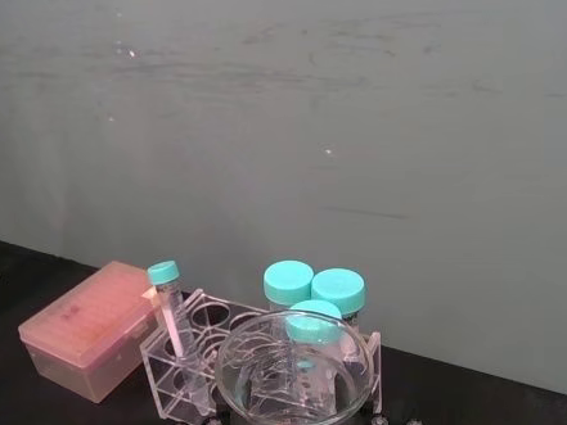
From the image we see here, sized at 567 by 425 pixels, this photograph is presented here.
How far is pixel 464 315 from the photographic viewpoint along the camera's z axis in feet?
2.419

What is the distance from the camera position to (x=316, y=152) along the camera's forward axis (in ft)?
2.356

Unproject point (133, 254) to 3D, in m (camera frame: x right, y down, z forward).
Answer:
(-0.312, 0.088, 1.035)

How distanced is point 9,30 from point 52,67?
110mm

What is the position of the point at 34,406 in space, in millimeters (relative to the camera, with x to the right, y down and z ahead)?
(-209, 163, 414)

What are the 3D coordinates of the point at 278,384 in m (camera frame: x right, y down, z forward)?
(-0.002, 0.051, 0.152)

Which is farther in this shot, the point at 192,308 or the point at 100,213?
the point at 100,213

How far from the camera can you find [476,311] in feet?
2.378

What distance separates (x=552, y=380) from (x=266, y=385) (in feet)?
2.317

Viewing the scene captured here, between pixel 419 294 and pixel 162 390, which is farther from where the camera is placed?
pixel 419 294

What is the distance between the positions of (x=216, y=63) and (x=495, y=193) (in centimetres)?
41.4

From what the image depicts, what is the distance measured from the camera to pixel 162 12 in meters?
0.722

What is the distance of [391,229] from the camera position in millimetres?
723

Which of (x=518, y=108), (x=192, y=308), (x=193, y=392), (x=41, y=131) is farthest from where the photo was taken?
(x=41, y=131)

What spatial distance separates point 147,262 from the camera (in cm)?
102.6

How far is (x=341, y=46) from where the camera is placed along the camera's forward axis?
0.631 meters

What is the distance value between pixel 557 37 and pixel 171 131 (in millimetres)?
552

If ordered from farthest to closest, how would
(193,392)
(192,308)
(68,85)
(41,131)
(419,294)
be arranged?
(41,131) → (68,85) → (419,294) → (192,308) → (193,392)

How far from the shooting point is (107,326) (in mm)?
415

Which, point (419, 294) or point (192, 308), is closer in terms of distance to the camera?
point (192, 308)

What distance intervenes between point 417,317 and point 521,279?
167mm

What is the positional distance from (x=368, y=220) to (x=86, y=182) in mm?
579

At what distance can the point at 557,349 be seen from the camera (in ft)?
2.289
